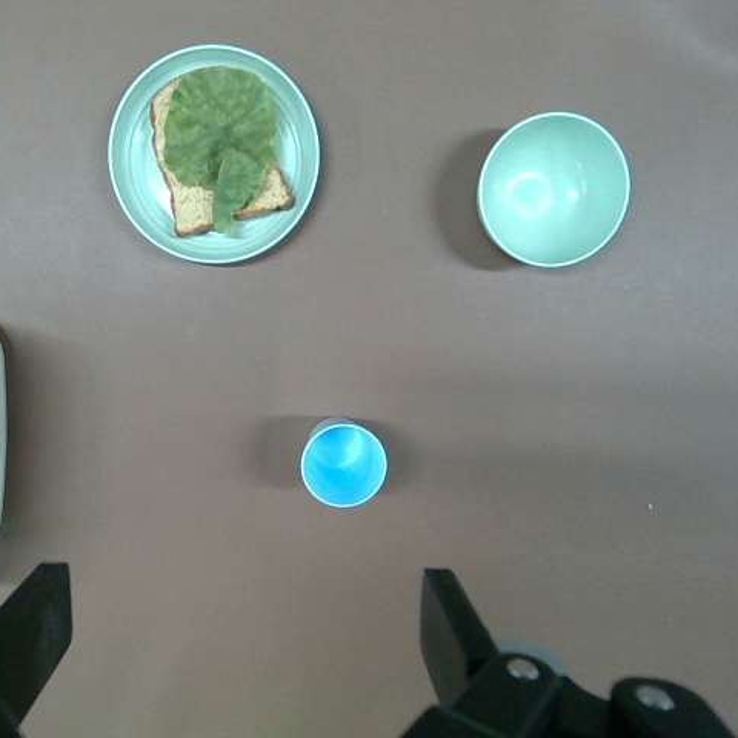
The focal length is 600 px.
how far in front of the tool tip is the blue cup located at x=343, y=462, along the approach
43.8 cm
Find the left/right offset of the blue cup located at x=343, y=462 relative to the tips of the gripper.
right 6.9 cm
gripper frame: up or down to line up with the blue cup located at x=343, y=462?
down
